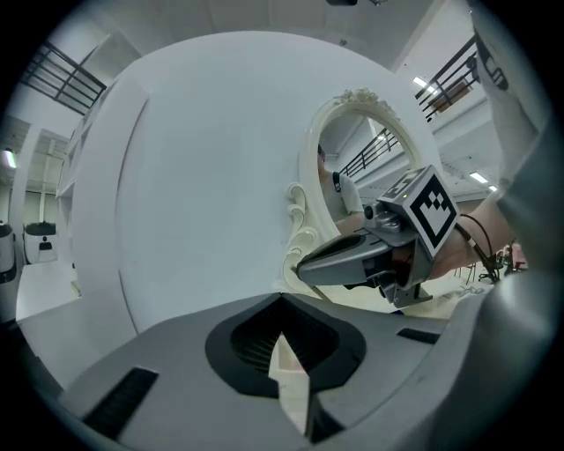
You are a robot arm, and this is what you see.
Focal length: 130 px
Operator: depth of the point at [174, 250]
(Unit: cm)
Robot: 40.3 cm
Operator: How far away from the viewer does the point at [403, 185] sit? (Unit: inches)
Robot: 4.7 in
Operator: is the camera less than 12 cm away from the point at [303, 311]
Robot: yep
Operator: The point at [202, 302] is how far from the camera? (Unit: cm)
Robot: 40.2 cm
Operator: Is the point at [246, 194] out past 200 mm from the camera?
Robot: yep
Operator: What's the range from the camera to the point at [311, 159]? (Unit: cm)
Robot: 36.3 cm
